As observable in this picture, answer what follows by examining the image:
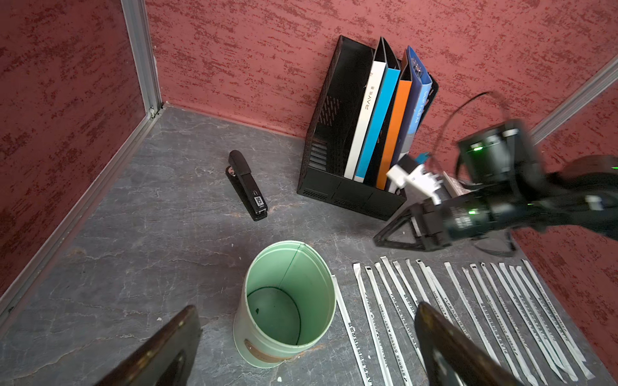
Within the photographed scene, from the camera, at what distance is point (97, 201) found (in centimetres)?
38.0

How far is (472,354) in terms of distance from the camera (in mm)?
66

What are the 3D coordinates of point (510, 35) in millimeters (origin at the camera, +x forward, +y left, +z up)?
(534, -504, 360)

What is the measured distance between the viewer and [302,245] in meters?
0.268

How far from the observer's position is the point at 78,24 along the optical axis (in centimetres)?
35.4

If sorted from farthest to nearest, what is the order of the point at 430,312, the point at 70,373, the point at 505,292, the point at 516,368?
the point at 505,292 → the point at 516,368 → the point at 70,373 → the point at 430,312

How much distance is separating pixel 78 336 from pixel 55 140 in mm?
284

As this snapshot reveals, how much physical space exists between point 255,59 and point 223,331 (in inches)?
22.14

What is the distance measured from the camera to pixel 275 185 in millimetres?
533

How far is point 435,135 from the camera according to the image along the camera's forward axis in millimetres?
735

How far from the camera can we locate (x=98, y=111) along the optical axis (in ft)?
1.403

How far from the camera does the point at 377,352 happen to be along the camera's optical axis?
0.369 metres

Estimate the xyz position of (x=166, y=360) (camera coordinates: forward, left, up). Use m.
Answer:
(0.074, 0.048, -0.054)

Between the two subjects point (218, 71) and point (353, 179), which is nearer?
point (353, 179)

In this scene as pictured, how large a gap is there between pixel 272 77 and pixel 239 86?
97 millimetres

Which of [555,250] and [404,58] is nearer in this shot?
[404,58]

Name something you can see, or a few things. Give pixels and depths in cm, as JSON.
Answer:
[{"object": "cup", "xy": [287, 307], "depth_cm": 35.6}]

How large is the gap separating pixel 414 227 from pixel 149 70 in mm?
674
